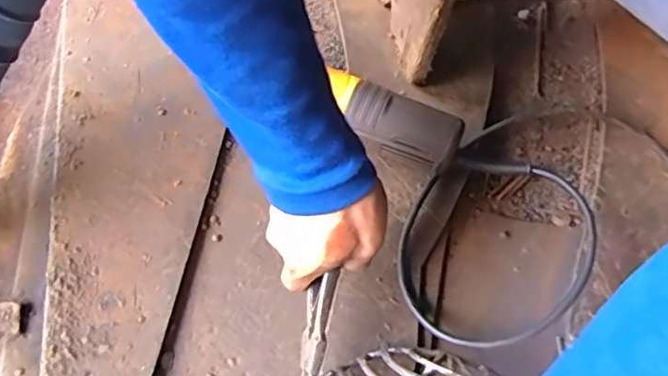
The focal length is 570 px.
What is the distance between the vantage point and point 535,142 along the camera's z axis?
0.602m

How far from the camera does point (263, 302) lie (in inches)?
18.98

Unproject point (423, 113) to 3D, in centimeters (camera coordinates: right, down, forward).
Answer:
(7.8, -6.6, 50.6)

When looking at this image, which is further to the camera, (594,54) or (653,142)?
(594,54)

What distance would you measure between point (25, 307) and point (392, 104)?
0.352m

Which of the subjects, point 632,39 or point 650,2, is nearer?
point 650,2

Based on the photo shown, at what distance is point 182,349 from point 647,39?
0.579 metres

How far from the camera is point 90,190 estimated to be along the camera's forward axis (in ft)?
1.627

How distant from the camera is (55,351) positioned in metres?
0.430

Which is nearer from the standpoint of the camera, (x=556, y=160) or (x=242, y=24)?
(x=242, y=24)

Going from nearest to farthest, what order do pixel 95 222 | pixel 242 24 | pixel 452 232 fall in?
pixel 242 24, pixel 95 222, pixel 452 232

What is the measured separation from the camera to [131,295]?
46.1 cm

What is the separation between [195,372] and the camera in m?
0.448

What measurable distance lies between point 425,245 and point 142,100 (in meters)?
0.302

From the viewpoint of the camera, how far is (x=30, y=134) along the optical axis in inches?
21.55

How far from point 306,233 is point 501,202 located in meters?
0.252

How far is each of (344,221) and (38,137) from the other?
0.349m

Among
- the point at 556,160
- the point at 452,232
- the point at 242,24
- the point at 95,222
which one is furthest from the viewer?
the point at 556,160

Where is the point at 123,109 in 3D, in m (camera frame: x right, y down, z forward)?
(-0.204, -0.076, 0.542)

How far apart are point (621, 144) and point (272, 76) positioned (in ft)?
1.360

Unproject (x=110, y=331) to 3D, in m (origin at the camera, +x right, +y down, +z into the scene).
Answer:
(-0.176, 0.113, 0.446)

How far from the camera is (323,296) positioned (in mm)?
412

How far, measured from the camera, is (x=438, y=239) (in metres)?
0.522
